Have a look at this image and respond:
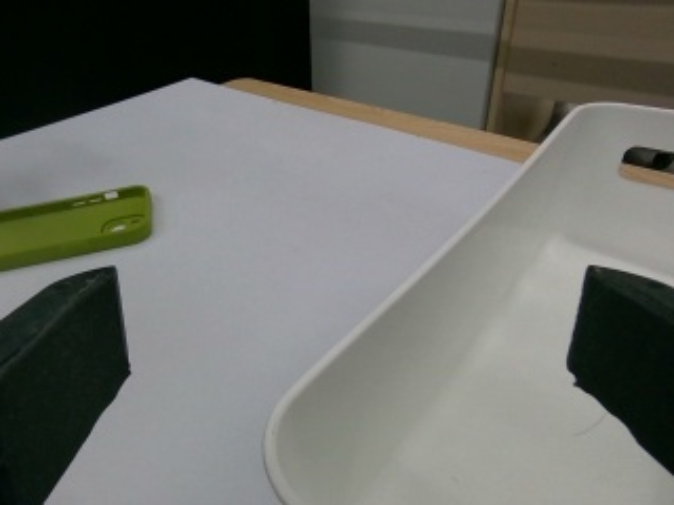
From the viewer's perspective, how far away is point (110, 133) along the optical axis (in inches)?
20.77

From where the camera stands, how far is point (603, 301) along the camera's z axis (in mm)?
82

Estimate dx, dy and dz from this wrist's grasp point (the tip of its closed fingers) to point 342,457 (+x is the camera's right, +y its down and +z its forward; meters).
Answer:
(0.001, 0.064, 0.044)

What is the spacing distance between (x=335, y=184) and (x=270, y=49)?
4.235ft

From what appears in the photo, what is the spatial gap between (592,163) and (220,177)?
0.297 metres

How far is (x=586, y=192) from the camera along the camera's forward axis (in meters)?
0.292

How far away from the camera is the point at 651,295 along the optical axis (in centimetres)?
7.6

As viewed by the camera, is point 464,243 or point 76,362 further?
point 464,243

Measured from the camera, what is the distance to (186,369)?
241 millimetres

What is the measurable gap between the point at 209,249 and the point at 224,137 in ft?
0.704

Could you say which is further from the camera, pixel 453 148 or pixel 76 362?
pixel 453 148

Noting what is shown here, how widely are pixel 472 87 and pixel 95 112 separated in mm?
1215

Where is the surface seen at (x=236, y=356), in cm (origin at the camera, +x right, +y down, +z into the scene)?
(-5.5, 5.7, 24.7)

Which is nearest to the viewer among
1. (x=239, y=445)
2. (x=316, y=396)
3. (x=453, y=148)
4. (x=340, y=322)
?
(x=316, y=396)

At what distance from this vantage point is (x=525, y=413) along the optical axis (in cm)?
21.6

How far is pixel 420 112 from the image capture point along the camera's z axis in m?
1.632

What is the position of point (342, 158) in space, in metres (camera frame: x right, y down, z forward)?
(0.004, -0.090, 0.442)

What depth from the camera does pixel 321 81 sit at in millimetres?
1802

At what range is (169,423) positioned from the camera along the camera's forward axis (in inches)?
8.44

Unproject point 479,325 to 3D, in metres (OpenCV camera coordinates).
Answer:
(0.074, 0.038, 0.246)

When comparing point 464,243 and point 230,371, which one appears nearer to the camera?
point 464,243

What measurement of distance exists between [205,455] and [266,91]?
1.892ft

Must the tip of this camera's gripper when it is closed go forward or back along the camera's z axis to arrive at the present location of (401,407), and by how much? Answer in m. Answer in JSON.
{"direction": "forward", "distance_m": 0.076}

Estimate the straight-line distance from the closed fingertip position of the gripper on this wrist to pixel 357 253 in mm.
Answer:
207

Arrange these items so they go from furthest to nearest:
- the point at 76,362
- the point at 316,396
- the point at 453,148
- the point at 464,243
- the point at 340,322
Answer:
the point at 453,148
the point at 340,322
the point at 464,243
the point at 316,396
the point at 76,362

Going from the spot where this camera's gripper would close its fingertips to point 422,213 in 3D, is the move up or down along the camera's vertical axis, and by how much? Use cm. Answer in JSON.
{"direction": "up", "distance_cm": 3.6}

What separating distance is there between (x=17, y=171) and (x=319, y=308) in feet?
1.258
